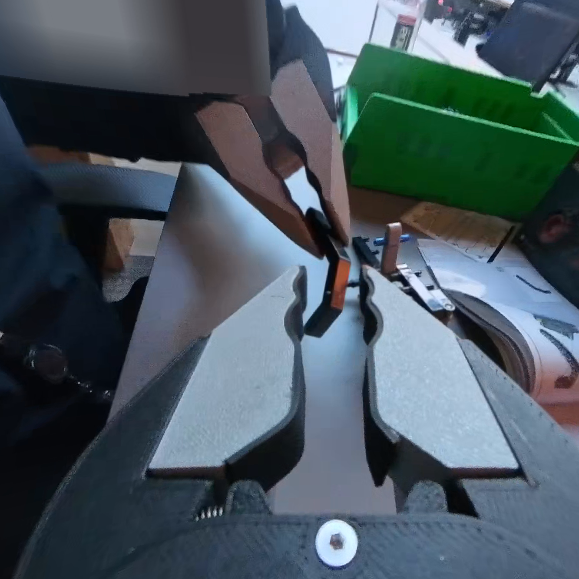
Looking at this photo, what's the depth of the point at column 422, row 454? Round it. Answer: 6 centimetres or so.
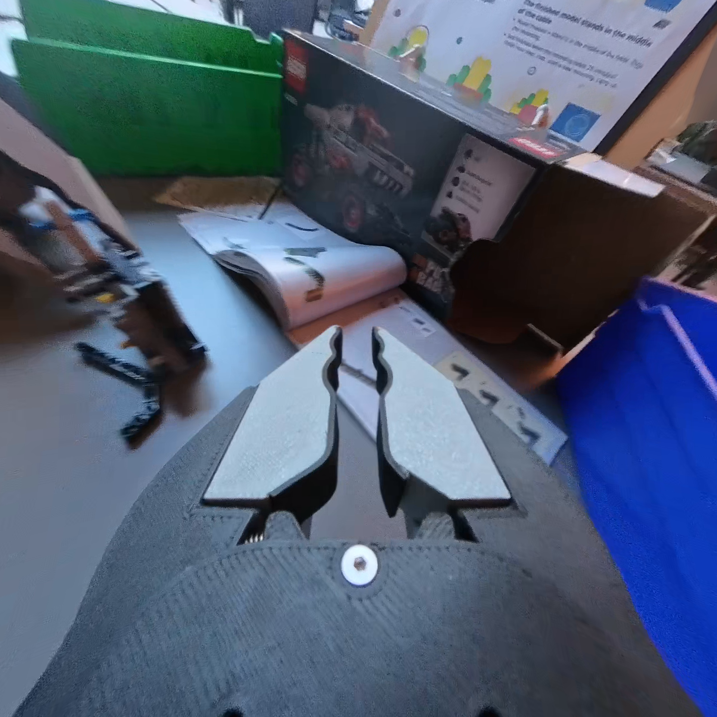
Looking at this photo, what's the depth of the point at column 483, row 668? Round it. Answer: 4 centimetres or so.
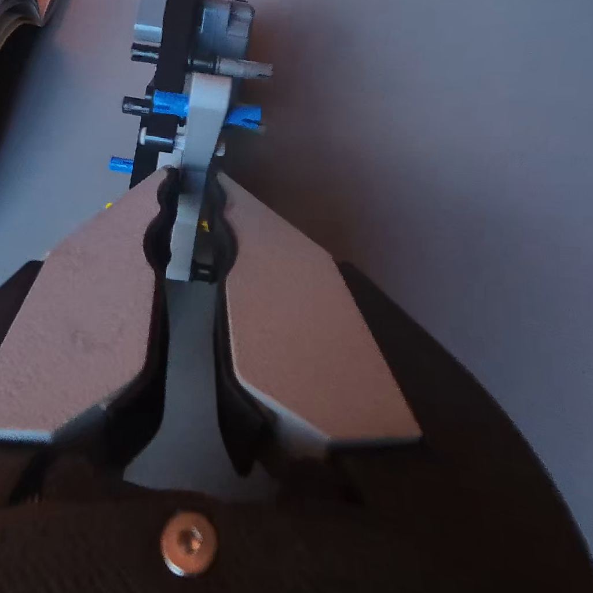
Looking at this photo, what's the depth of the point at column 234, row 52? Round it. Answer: 13 centimetres or so.
